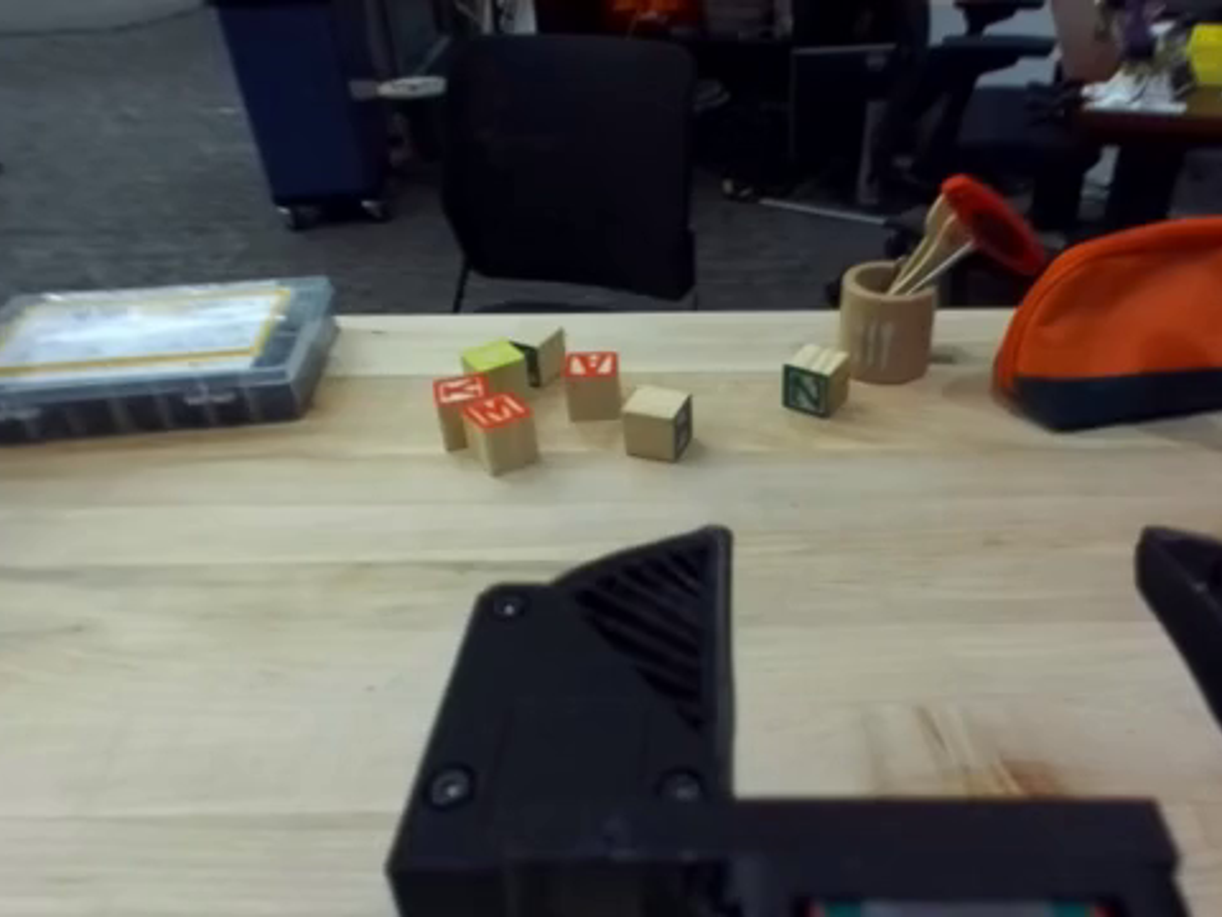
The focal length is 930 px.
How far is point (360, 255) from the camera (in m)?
3.023
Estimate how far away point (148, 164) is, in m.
3.798
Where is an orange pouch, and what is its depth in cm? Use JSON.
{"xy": [1190, 312], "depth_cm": 53.4}
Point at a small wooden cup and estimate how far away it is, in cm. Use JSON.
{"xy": [892, 322], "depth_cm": 55.9}
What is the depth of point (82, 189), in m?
3.544
